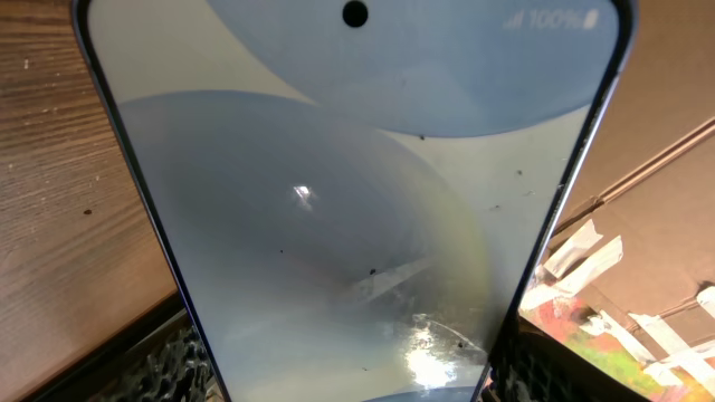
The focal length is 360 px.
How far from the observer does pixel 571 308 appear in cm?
97.3

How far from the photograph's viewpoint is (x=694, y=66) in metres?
0.660

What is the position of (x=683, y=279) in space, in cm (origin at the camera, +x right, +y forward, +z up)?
(73.6, 81.4, -17.6)

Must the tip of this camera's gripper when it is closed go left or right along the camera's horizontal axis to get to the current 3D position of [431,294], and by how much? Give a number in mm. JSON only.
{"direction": "right", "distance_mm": 17}

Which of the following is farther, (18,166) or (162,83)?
(18,166)

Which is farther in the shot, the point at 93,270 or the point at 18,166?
the point at 93,270

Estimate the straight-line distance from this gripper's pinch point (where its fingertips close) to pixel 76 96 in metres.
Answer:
0.128

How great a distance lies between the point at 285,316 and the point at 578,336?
115.9 centimetres

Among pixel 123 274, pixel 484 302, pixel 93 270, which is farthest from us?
pixel 123 274

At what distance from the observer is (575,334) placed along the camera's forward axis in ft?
3.270

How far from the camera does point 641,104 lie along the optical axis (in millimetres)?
718

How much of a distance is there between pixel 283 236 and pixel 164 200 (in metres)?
0.022

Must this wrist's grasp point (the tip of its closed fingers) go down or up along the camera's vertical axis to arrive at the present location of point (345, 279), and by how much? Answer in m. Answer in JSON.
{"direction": "up", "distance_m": 0.018}

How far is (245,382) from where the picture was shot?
97 mm

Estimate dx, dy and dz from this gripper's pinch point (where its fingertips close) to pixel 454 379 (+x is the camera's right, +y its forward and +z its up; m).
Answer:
(0.026, 0.000, -0.013)

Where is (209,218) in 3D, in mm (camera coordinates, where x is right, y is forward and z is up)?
(-27, 67, -3)

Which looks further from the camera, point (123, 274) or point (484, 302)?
point (123, 274)

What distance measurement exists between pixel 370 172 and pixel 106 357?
38.6cm

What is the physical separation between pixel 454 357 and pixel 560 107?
0.209ft

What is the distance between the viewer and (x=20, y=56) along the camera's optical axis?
0.351 ft

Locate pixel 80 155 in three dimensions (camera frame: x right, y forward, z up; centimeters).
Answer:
(-11.6, 15.0, 1.9)

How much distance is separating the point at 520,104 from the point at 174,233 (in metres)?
0.064

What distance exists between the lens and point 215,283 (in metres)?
0.076

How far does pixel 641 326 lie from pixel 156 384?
1153 mm

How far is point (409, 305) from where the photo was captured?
7.9 cm

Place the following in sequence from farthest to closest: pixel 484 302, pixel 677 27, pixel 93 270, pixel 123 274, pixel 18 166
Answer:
pixel 677 27 → pixel 123 274 → pixel 93 270 → pixel 18 166 → pixel 484 302

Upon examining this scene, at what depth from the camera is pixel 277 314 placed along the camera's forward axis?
0.266ft
